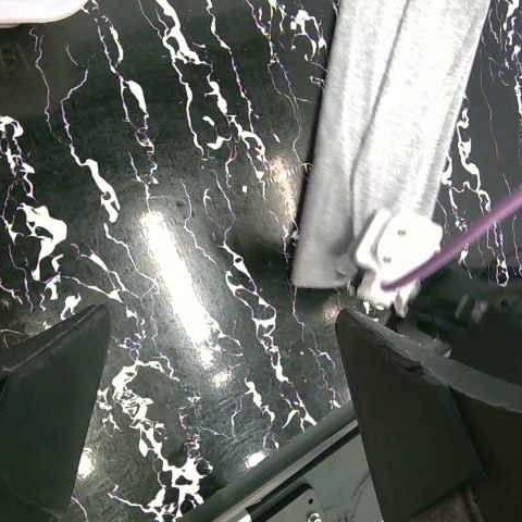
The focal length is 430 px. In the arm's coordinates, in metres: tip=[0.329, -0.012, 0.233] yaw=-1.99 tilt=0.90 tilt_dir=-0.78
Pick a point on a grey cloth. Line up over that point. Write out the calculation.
Grey cloth: at (402, 53)
Going straight down, the gripper lands at: (117, 277)
Offset right in the image ≈ 0.295 m
Offset up in the image ≈ 0.235 m
Image right, in the arm's axes = (cos(yaw), sin(yaw)) = (cos(-1.99), sin(-1.99)) = (-0.407, -0.913)
Image up, in the arm's axes = (-sin(yaw), cos(yaw)) = (0.913, -0.407)
Move = offset right * image right + offset up * image up = 0.295 * (-0.407, -0.913) + 0.235 * (0.913, -0.407) = (0.094, -0.365) m
Goal = tip + move = (0.329, -0.012) + (0.094, -0.365) = (0.423, -0.377) m
Length of the move = sqrt(0.094^2 + (-0.365)^2) = 0.377 m
Lined up before moving (within 0.02 m)? 0.377 >= 0.02, so no
